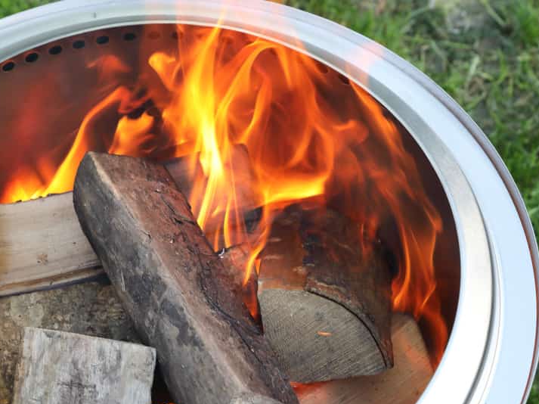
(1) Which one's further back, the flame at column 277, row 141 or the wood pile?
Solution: The flame is the farther one.
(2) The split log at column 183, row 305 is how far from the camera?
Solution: That's 88.4 centimetres.
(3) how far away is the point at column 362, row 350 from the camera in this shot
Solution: Roughly 93.5 centimetres.
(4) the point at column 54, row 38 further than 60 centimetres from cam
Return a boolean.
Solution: true
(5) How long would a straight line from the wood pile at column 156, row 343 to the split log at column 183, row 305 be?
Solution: I'd say 3.3 centimetres.
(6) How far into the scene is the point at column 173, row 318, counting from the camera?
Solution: Looks like 88.5 centimetres.
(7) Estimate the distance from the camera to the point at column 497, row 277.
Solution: Its depth is about 84.9 centimetres.
